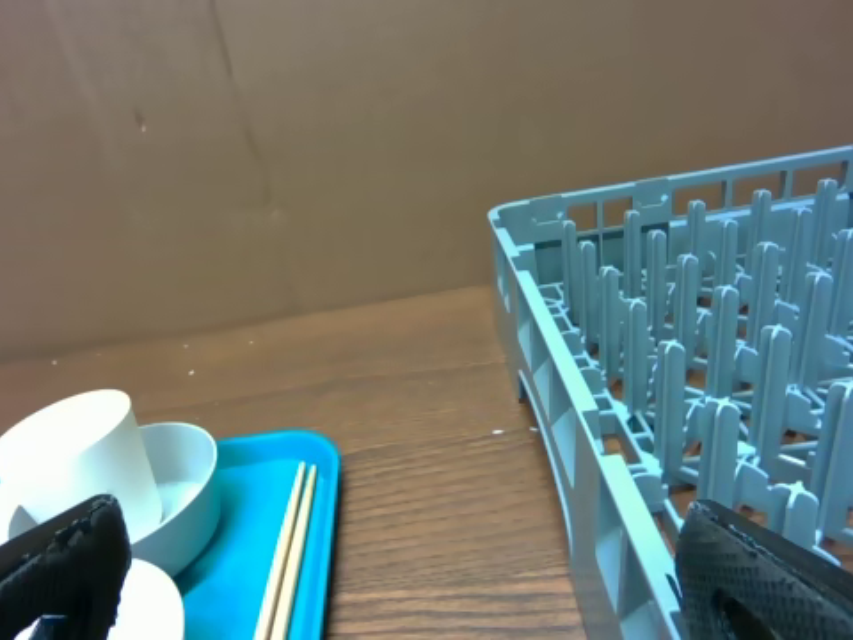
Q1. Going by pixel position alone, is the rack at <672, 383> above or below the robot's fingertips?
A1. above

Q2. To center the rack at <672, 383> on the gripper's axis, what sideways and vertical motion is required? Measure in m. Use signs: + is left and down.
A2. (-0.136, 0.079)

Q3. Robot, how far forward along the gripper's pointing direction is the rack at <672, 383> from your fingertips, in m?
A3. 0.178

